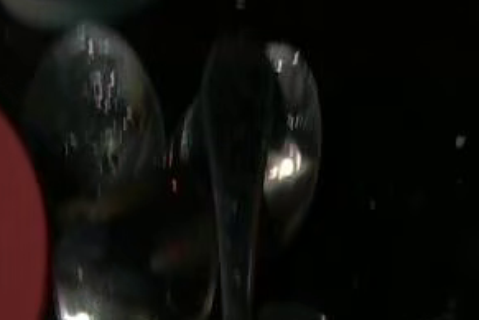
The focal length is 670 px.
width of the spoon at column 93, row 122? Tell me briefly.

Side to side, the width of the spoon at column 93, row 122 is about 2.9 cm.

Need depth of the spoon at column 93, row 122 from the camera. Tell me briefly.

Measured from the camera, the spoon at column 93, row 122 is 14.6 cm away.

